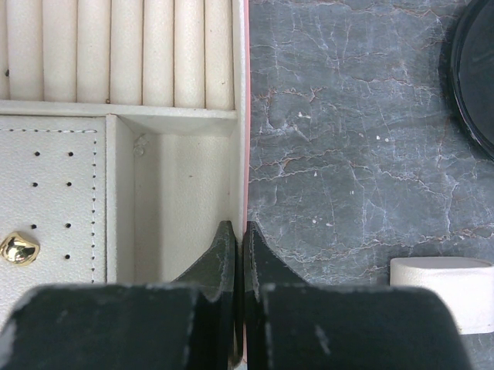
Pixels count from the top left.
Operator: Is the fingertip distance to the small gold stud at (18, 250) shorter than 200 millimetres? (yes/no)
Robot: Yes
